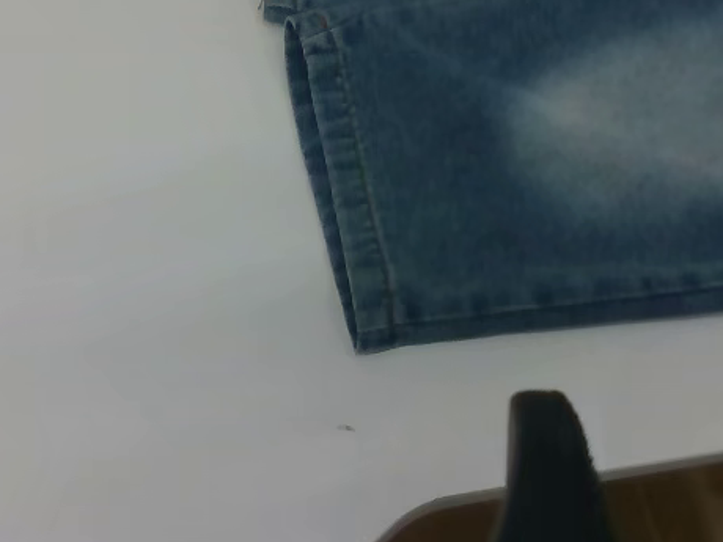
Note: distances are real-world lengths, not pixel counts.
point (140, 58)–point (599, 421) distance: 275 millimeters
true distance point (187, 113) to point (274, 87): 44 millimeters
point (543, 311) depth value: 421 millimeters
excess range of point (274, 87) relative to point (96, 520): 62 millimeters
point (599, 421) distance from viewpoint: 413 millimeters
depth at point (140, 58): 471 millimeters
